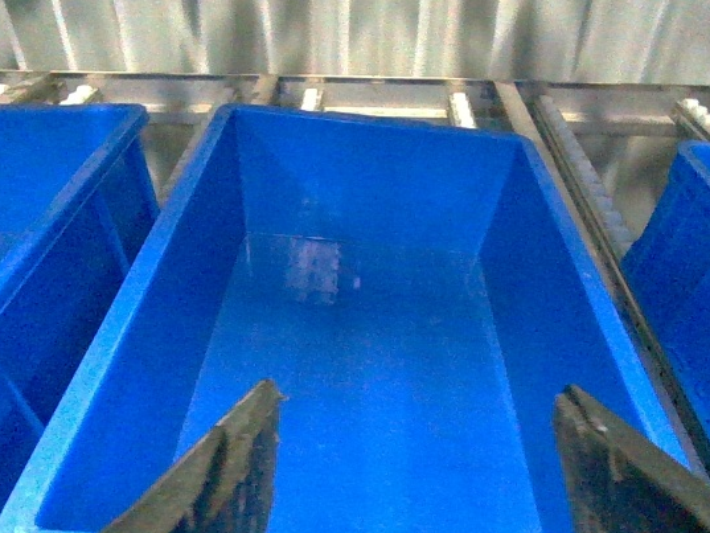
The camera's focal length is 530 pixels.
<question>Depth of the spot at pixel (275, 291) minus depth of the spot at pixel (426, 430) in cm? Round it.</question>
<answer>13</answer>
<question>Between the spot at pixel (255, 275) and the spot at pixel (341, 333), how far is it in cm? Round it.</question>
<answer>13</answer>
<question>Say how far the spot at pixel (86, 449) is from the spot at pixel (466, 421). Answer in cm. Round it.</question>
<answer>33</answer>
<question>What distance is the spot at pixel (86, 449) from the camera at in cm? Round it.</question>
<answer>28</answer>
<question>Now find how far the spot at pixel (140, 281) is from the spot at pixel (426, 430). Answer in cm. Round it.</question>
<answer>28</answer>
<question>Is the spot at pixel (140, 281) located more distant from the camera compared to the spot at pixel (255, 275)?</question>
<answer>nope</answer>
